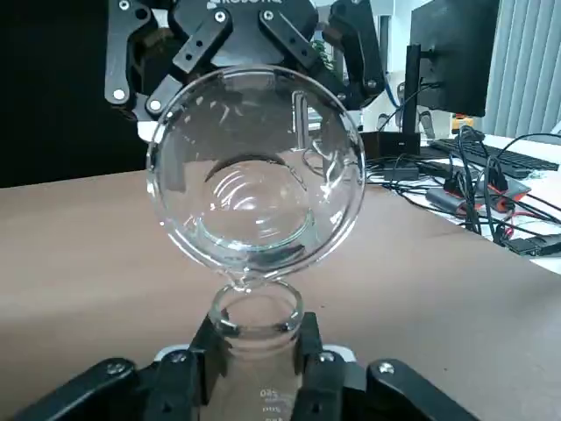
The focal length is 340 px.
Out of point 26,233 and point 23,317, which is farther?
point 26,233

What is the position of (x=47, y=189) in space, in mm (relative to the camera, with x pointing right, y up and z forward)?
(-731, 71, 1053)

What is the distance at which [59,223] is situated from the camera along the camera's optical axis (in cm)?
74.0

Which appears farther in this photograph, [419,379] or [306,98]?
[306,98]

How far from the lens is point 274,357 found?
0.460 ft

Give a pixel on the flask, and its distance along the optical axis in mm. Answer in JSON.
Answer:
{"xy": [262, 386], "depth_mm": 140}

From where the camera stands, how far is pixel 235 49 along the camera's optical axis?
7.70 inches

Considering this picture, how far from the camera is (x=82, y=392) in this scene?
0.09m

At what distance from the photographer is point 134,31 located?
0.20 m

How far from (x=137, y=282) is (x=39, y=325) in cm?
12.0

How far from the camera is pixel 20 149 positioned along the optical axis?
1087 millimetres

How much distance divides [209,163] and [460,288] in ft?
1.20

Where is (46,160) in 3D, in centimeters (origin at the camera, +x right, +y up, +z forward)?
(-77.7, 17.2, 111.5)

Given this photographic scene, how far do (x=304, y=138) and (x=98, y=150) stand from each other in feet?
3.82

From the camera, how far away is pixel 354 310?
0.39 m

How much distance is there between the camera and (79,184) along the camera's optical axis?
1.08 m

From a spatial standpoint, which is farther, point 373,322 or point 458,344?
point 373,322

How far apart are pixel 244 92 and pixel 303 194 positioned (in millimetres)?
61
